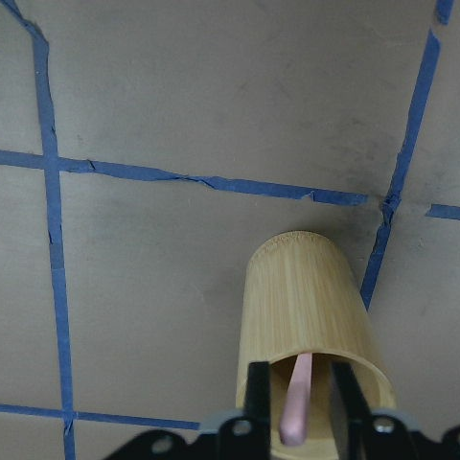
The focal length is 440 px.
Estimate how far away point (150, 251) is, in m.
0.328
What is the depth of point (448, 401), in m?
0.395
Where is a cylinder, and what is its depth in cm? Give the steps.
Pixel: (304, 307)
Endpoints: (238, 370), (370, 325)
Apparent span = √((370 − 238)² + (370 − 325)²) = 139 px
Physical span ≈ 7.9 cm
Distance from the camera = focal length × physical span ÷ apparent span = 440 × 7.9 ÷ 139 = 25.0 cm
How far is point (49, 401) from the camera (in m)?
0.392
